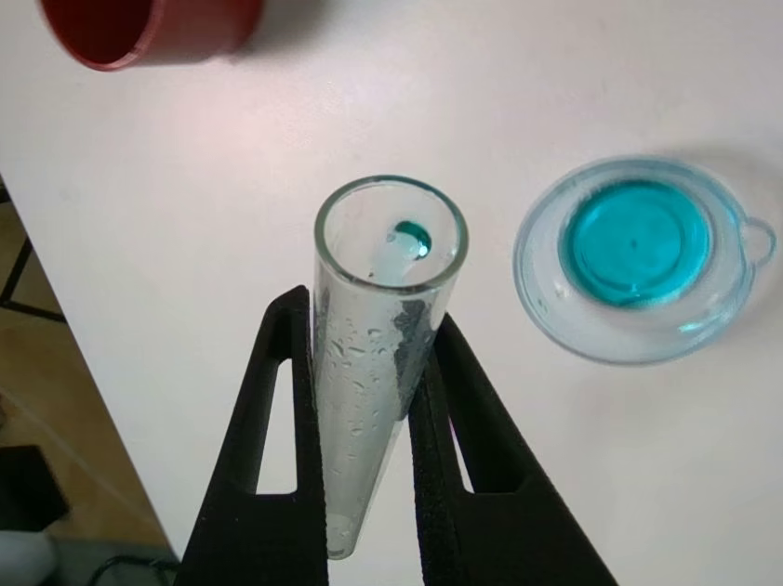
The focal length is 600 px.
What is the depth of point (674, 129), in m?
0.26
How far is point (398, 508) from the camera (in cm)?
40.7
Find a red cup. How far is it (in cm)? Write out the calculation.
Position in the image: (120, 33)
Edges: (56, 35), (249, 35)
Apparent span = 249 - 56 = 193 px
Real span ≈ 9.8 cm
Depth = focal length × real span / apparent span = 600 × 9.8 / 193 = 30.5 cm
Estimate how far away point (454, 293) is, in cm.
33.3
